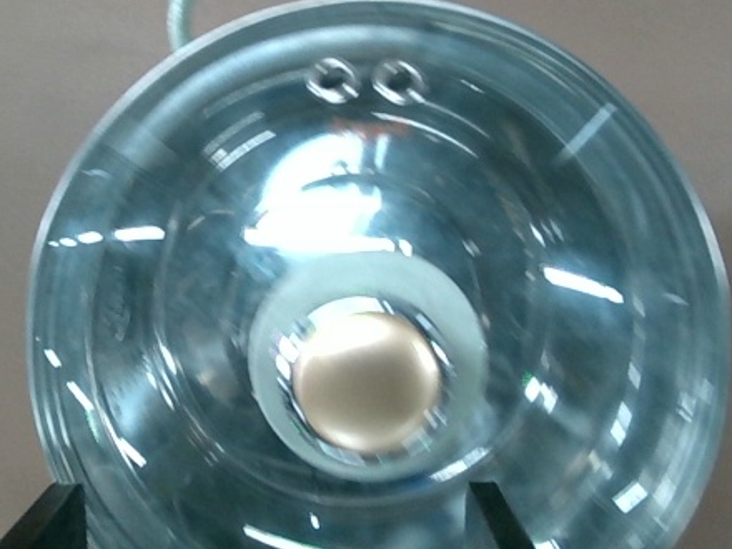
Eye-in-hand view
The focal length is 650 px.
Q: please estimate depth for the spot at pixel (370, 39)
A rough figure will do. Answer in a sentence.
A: The range from the camera to the spot at pixel (370, 39) is 0.22 meters.
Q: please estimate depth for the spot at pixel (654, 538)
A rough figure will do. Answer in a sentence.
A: The range from the camera to the spot at pixel (654, 538) is 0.24 meters.
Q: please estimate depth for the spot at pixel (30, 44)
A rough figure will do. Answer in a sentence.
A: The range from the camera to the spot at pixel (30, 44) is 0.34 meters.
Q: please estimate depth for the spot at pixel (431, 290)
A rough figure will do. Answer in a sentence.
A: The range from the camera to the spot at pixel (431, 290) is 0.18 meters.
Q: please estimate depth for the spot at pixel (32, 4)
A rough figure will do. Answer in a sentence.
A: The range from the camera to the spot at pixel (32, 4) is 0.34 meters.
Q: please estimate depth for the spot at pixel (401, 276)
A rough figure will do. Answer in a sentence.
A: The range from the camera to the spot at pixel (401, 276) is 0.18 meters.
